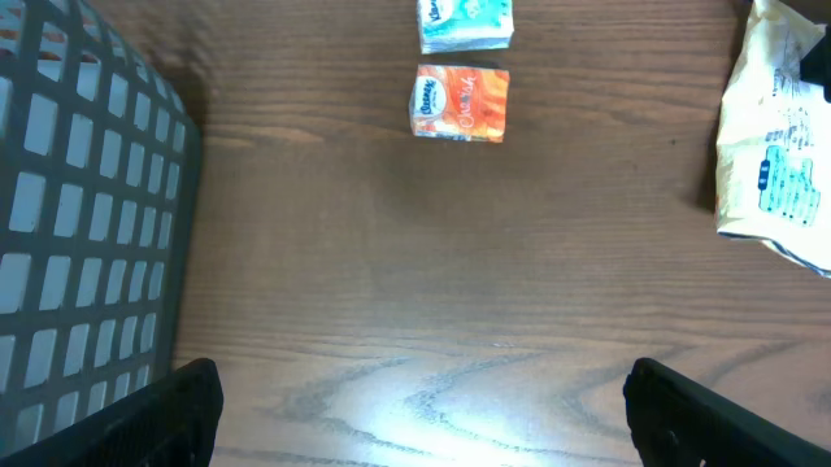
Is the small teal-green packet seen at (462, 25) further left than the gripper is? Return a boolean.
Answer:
false
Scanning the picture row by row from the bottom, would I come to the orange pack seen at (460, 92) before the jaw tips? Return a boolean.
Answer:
false
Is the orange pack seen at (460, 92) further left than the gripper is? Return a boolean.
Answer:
false
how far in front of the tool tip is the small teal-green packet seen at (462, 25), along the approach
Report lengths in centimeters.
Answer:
30.1 centimeters
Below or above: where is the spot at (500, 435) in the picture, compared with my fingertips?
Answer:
below
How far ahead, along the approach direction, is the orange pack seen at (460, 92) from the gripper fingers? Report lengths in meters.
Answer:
0.273 meters
